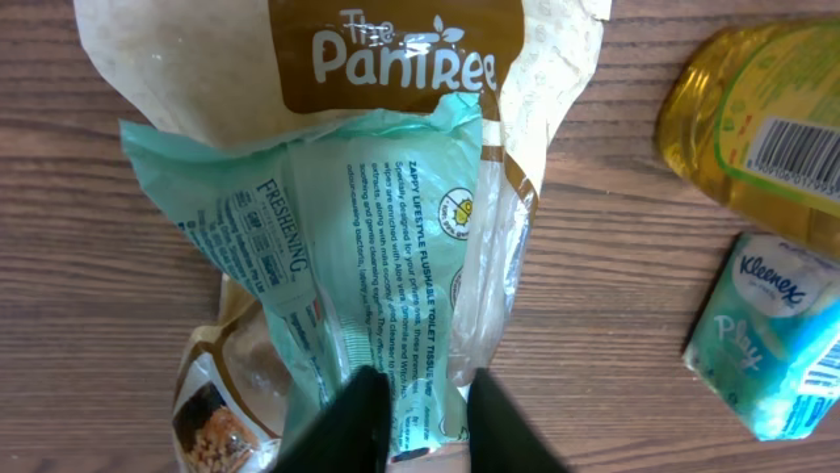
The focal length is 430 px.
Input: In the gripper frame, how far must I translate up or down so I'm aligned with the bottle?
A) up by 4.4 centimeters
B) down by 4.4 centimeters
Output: A
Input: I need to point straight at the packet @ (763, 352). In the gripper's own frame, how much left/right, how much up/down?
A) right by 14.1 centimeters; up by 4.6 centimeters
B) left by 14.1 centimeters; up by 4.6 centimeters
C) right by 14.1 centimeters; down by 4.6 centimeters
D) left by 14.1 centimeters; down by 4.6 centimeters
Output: C
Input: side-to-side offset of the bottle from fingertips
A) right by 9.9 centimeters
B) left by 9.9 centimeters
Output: A
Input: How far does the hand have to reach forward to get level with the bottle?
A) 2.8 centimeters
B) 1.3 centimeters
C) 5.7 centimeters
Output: C
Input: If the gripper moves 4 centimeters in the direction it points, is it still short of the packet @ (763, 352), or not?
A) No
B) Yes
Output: B
